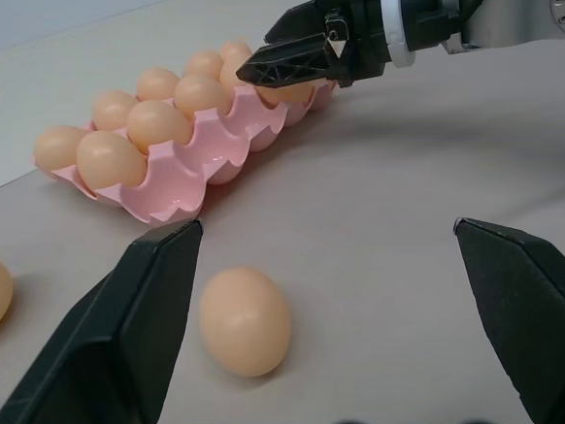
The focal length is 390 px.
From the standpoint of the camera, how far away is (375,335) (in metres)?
0.172

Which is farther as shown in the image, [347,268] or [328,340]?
[347,268]

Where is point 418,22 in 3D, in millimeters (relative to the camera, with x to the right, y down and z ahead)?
(79, -110, 219)

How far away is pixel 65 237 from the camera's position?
243 millimetres

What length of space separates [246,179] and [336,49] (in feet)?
0.345

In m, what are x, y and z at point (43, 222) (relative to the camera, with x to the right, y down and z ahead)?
(-0.159, 0.007, 0.256)

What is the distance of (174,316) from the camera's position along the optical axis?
79 mm

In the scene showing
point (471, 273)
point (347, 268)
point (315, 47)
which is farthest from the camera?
point (315, 47)

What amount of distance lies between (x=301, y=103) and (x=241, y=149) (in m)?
0.069

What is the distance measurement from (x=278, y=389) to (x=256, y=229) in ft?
0.328

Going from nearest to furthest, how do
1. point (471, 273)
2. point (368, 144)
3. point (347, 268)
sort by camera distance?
point (471, 273)
point (347, 268)
point (368, 144)

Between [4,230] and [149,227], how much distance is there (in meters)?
0.099

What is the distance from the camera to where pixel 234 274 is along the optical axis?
0.168 m

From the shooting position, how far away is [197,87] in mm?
284

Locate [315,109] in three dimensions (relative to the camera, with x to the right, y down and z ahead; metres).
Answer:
(0.029, -0.092, 0.343)

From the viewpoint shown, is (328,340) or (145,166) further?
(145,166)

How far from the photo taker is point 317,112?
346mm

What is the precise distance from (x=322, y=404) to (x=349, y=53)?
0.198m

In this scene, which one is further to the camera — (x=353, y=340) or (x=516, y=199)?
(x=516, y=199)

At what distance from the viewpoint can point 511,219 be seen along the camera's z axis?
220 millimetres

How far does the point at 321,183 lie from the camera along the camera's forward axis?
0.264 meters

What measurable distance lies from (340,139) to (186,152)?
121 millimetres

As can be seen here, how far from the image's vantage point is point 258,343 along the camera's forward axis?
0.154 meters
